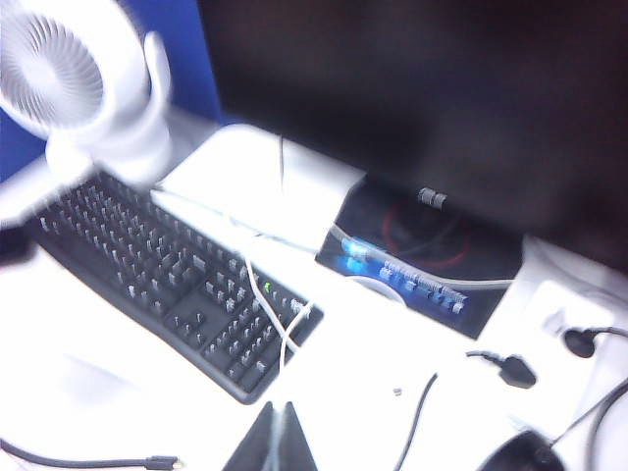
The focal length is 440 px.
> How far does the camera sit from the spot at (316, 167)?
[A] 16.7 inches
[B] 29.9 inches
B
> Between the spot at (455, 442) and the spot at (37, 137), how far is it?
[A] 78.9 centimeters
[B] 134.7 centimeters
A
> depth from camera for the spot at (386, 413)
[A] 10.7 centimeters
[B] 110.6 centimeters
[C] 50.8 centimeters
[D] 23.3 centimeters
C
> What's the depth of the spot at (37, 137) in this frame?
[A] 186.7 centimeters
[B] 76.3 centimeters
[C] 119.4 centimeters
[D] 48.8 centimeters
B
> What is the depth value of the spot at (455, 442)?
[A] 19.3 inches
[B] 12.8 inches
A
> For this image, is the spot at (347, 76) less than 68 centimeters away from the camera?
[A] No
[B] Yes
B
